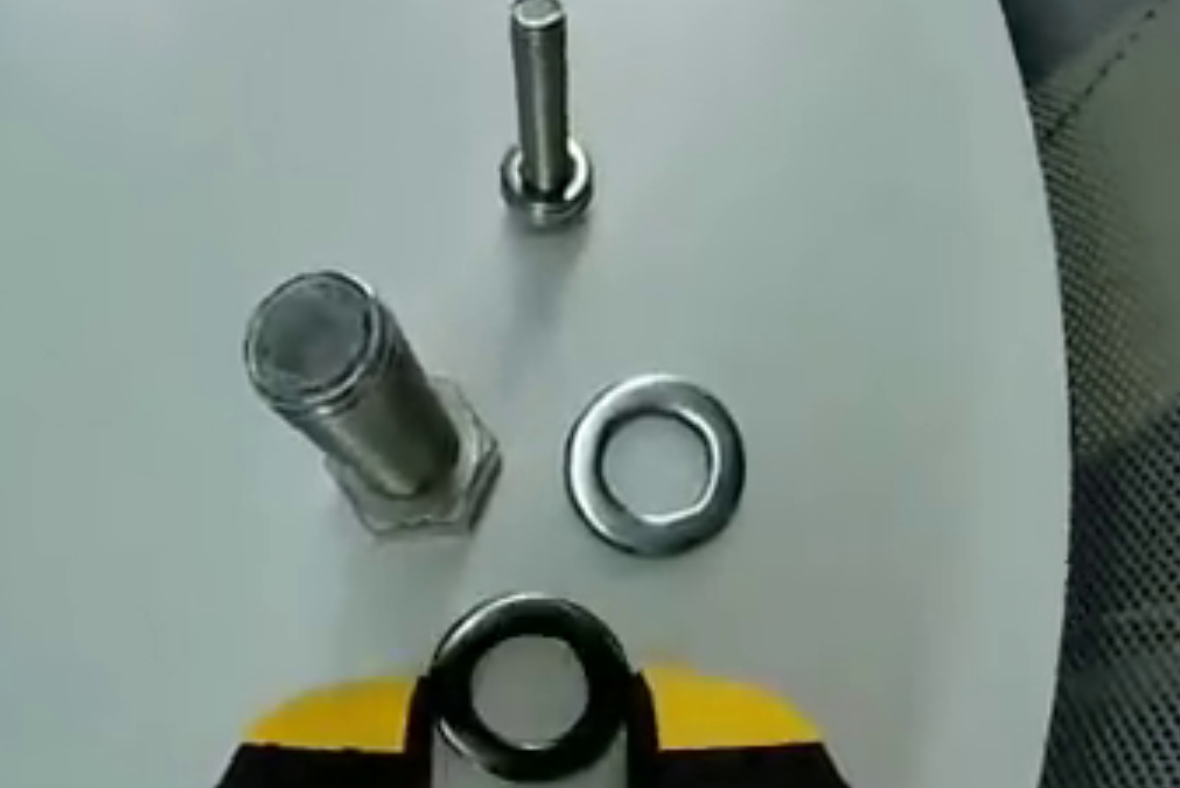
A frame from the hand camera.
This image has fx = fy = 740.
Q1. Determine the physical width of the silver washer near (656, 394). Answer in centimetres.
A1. About 3.6 centimetres, judging by the image.

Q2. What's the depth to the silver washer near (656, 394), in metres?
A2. Looks like 0.151 metres.

